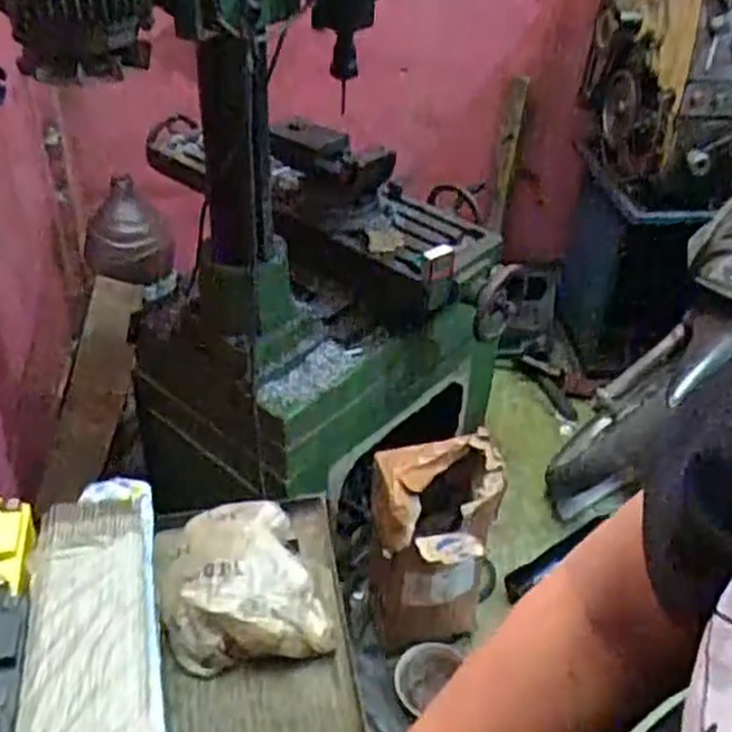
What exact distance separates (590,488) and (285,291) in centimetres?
86.8

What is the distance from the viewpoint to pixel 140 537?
0.759 metres

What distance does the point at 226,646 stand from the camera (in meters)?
0.746

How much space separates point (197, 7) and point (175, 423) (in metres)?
0.795

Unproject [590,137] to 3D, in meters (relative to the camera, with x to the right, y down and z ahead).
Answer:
(0.530, -0.540, 1.835)

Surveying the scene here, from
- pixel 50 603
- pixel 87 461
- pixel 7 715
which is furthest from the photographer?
pixel 87 461

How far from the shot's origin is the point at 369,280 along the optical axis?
1397 millimetres

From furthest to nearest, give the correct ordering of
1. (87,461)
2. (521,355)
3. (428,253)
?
1. (521,355)
2. (87,461)
3. (428,253)

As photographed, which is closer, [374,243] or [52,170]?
[374,243]

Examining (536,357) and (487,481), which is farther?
(536,357)

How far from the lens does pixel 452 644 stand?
155.1 cm

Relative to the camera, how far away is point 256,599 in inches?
29.30

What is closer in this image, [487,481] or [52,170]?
[487,481]

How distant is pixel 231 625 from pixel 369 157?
35.35 inches

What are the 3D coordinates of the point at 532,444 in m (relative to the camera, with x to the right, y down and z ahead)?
(0.429, 0.203, 2.049)

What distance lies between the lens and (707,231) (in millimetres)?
1533

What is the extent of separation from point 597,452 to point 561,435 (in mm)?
353

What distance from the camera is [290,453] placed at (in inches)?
54.48

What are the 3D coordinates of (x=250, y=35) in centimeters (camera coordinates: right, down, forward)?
(-14.2, -40.5, 95.3)

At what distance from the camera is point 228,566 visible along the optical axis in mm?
755

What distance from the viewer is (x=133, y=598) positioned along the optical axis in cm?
71.3

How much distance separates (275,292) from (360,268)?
0.157 metres

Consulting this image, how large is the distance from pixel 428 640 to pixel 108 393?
2.641 feet
